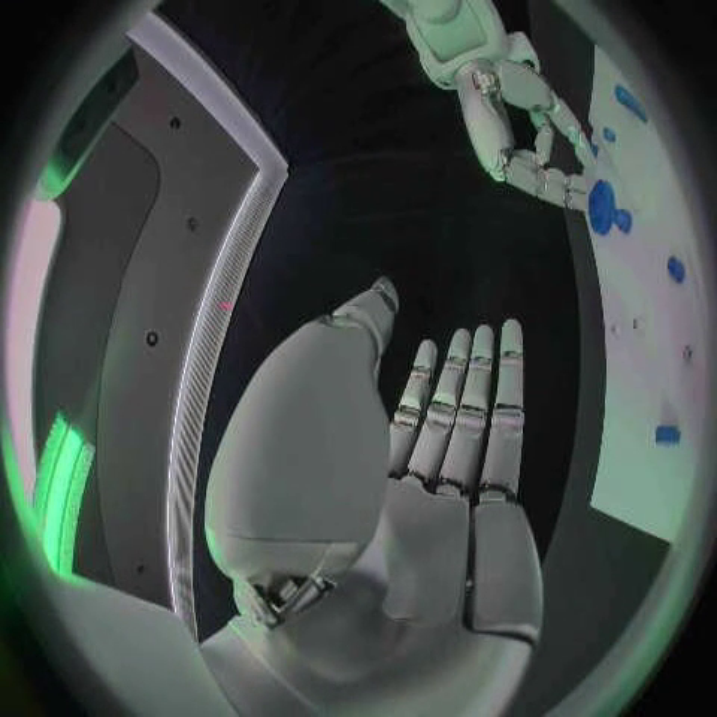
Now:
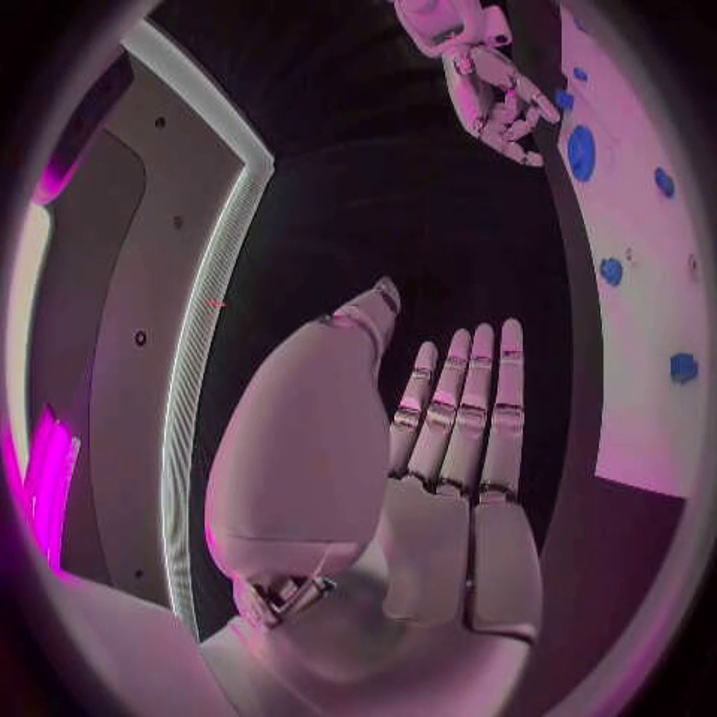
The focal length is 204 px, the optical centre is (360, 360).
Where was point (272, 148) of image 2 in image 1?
[286, 154]
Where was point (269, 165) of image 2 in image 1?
[283, 171]
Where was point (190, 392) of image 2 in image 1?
[200, 393]
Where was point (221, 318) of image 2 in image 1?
[233, 322]
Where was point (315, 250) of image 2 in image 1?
[330, 261]
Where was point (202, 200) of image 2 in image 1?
[215, 204]
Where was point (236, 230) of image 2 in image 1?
[249, 235]
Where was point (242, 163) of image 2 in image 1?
[256, 168]
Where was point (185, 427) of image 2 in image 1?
[194, 429]
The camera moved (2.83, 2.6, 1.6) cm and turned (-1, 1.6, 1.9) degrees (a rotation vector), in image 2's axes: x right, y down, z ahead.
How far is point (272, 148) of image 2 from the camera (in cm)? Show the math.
In image 1: (286, 154)
Lens distortion: too large to triangulate
Estimated depth: about 124.9 cm
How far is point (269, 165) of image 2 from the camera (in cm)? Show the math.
In image 1: (283, 171)
Lens distortion: too large to triangulate
Estimated depth: about 127.3 cm
